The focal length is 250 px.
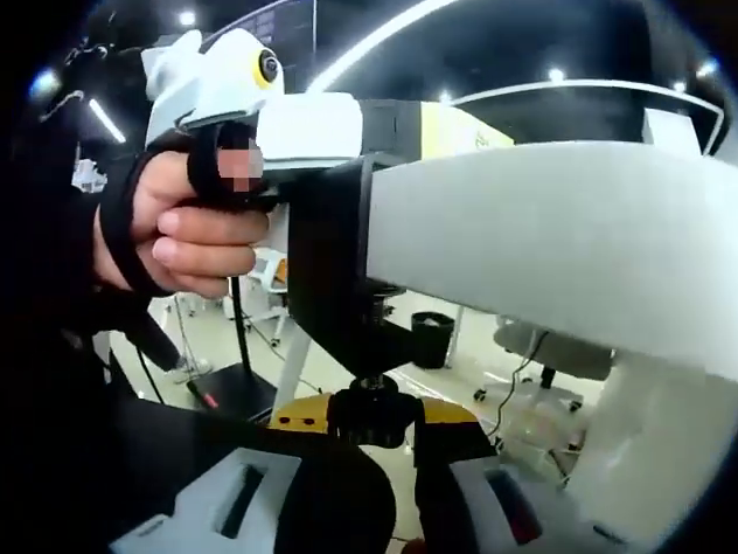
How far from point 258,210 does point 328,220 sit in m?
0.063

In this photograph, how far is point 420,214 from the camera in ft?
0.132

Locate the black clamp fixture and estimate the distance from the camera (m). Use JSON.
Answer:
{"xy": [334, 272], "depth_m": 0.061}

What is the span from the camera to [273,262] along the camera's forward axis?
1.518 meters

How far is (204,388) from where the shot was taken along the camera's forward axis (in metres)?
0.852

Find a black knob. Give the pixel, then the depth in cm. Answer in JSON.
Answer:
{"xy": [371, 417], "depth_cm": 8.6}

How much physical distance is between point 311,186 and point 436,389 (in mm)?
1322

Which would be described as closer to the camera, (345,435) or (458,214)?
(458,214)

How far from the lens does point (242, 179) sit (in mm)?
71

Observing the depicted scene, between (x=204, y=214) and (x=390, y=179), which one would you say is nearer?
(x=390, y=179)

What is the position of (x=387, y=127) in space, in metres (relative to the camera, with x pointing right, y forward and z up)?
(0.005, 0.066, 0.046)

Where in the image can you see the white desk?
(544, 249)

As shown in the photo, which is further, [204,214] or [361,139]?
[204,214]

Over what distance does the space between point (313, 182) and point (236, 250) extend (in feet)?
0.202

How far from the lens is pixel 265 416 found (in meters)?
0.790

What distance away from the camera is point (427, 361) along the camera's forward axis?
1431mm

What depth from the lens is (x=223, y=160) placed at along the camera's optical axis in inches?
2.54

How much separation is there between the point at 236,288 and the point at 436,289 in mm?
980

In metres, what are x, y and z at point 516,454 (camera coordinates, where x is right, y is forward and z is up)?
(0.556, 0.631, -0.682)

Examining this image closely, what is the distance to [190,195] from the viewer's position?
76mm
